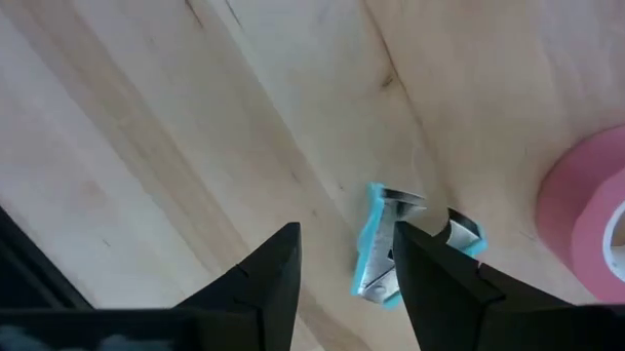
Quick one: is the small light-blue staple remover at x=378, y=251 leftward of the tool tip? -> No.
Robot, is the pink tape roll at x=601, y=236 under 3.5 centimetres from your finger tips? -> No.
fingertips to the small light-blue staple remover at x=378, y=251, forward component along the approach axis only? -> 2.3 centimetres.
